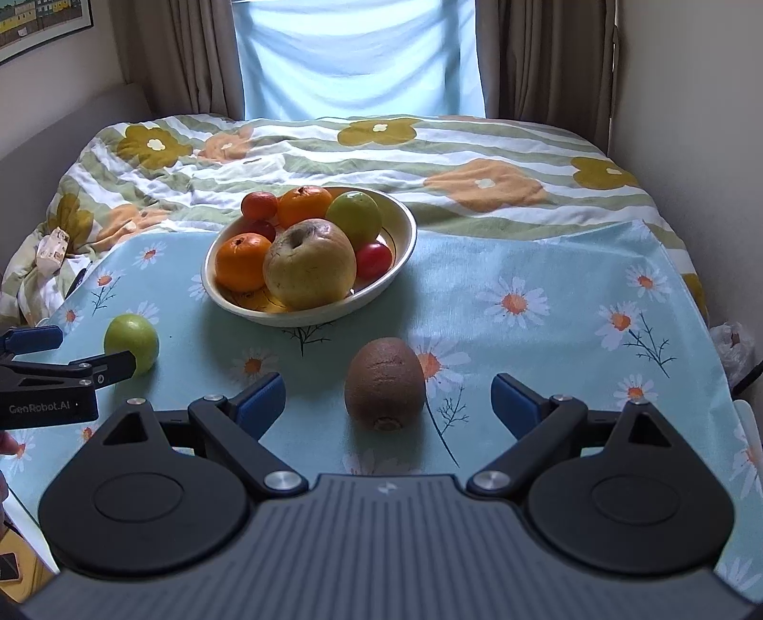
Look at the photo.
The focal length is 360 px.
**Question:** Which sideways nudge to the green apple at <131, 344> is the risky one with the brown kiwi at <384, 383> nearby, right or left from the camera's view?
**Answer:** Right.

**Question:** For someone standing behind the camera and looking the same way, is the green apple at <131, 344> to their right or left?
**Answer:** Left.

